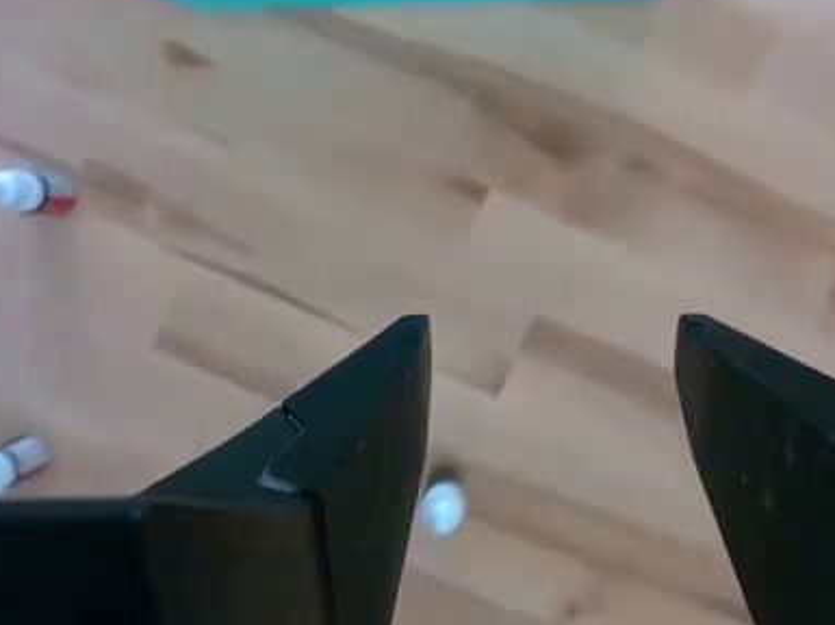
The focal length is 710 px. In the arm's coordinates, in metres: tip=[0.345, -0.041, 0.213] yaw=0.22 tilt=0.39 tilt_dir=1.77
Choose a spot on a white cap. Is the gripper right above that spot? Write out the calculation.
White cap: at (11, 189)
Where the gripper would land: (521, 287)
Offset right in the picture: about -0.206 m
Offset up in the picture: about 0.040 m
Picture right, in the arm's axes = (cos(yaw), sin(yaw)) = (cos(0.22), sin(0.22)) = (0.976, 0.218)
Picture up, in the arm's axes = (-sin(yaw), cos(yaw)) = (-0.218, 0.976)
Move = offset right * picture right + offset up * picture up = -0.206 * (0.976, 0.218) + 0.040 * (-0.218, 0.976) = (-0.210, -0.006) m
Goal = tip + move = (0.345, -0.041) + (-0.210, -0.006) = (0.135, -0.047) m
Length of the move = sqrt((-0.210)^2 + (-0.006)^2) = 0.210 m
Lined up (within 0.02 m)? 0.210 >= 0.02, so no
